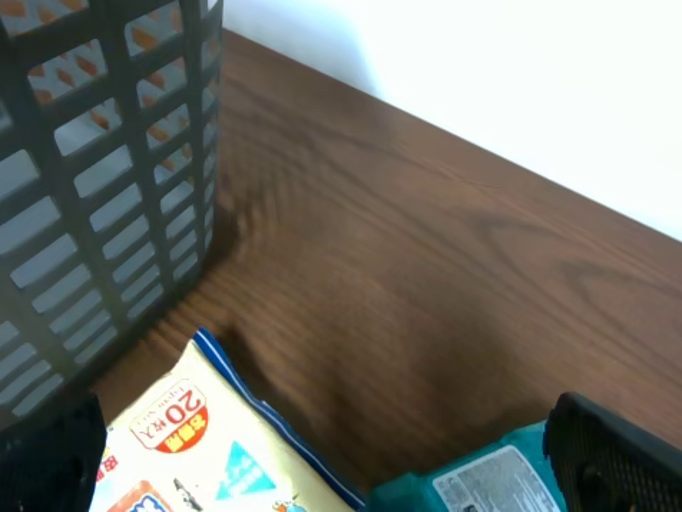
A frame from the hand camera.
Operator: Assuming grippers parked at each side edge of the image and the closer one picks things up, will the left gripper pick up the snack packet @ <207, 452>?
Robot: yes
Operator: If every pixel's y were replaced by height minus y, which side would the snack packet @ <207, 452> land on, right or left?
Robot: left
